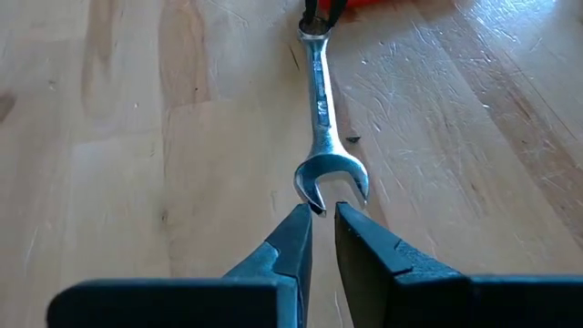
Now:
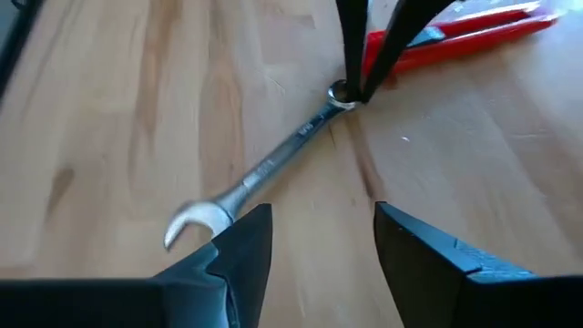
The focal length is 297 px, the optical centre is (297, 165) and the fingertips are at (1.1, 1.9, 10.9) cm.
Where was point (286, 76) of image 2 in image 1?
[246, 9]
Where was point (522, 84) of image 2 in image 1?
[467, 20]
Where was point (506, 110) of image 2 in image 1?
[454, 40]
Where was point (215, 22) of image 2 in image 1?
out of view
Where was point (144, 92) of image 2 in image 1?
[95, 22]
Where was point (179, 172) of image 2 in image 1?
[140, 96]
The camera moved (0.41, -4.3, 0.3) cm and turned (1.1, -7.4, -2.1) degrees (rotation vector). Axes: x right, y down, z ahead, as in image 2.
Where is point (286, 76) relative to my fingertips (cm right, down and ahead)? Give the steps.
Same point in image 1: (246, 9)
Lens distortion: small
Without the rotation = (246, 9) rotated by (-1.1, 7.4, 2.1) degrees = (291, 17)
Parallax in y = 17 - 76 = -59 px
Pixels from centre = 17 - 165 = -148 px
Depth = (focal length * move down - pixels from centre * move ahead) / parallax = (297 * (-4.3) - (-148) * 0.3) / (-59) = (-1277.1 - (-44.4)) / (-59) = -1232.7 / (-59) = 20.9 cm
Right of the camera = (x - centre x) * depth / focal length = (286 - 297) * 20.9 / 297 = -0.8 cm
Down from the camera = (y - centre y) * depth / focal length = (76 - 165) * 20.9 / 297 = -6.3 cm
From the fingertips = (right, down, depth) - fingertips = (-0.8, -6.3, 20.9) - (1.1, 1.9, 10.9) = (-1.9, -8.2, 10.0) cm
Between the fingers? no
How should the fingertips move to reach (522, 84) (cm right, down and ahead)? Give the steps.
Same point in image 1: (467, 20)
Lens distortion: small
Without the rotation = (467, 20) rotated by (-1.1, 7.4, 2.1) degrees = (526, 22)
Parallax in y = 22 - 84 = -62 px
Pixels from centre = 22 - 165 = -143 px
Depth = (focal length * move down - pixels from centre * move ahead) / parallax = (297 * (-4.3) - (-143) * 0.3) / (-62) = (-1277.1 - (-42.9)) / (-62) = -1234.2 / (-62) = 19.9 cm
Right of the camera ~ 15.3 cm
Down from the camera ~ -5.5 cm
From the fingertips = (right, down, depth) - fingertips = (15.3, -5.5, 19.9) - (1.1, 1.9, 10.9) = (14.2, -7.4, 9.0) cm
Between the fingers? no
